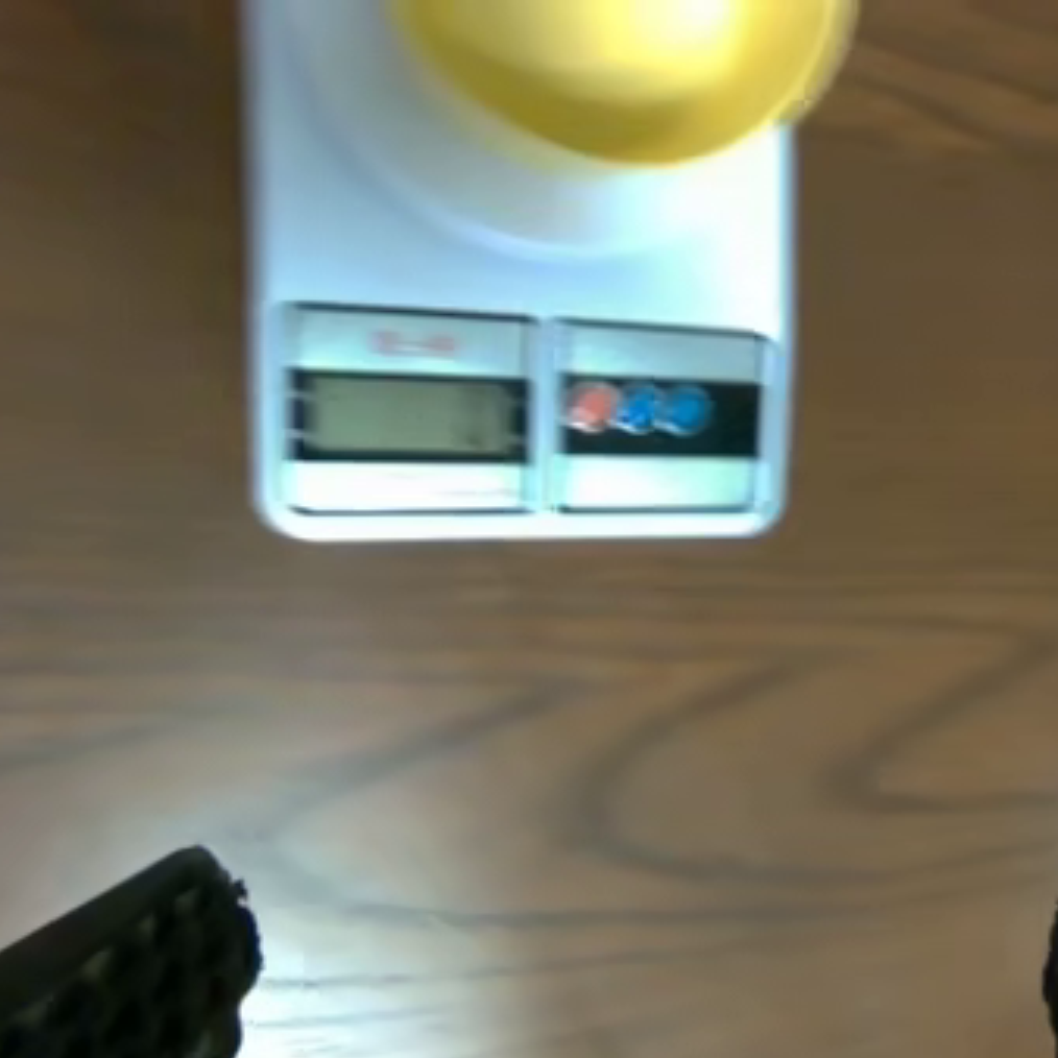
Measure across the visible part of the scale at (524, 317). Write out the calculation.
Real size ≈ 15.3 cm
Opposite edges: (255, 270), (790, 270)
Apparent size = 790 − 255 = 535 px
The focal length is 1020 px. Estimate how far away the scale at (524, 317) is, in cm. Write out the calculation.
Distance from the camera = focal length × real size ÷ apparent size = 1020 × 15.3 ÷ 535 = 29.2 cm
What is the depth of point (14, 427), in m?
0.26
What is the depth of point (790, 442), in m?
0.34
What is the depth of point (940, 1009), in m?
0.37
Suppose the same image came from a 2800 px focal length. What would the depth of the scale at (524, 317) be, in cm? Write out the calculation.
Distance from the camera = focal length × real size ÷ apparent size = 2800 × 15.3 ÷ 535 = 80.1 cm
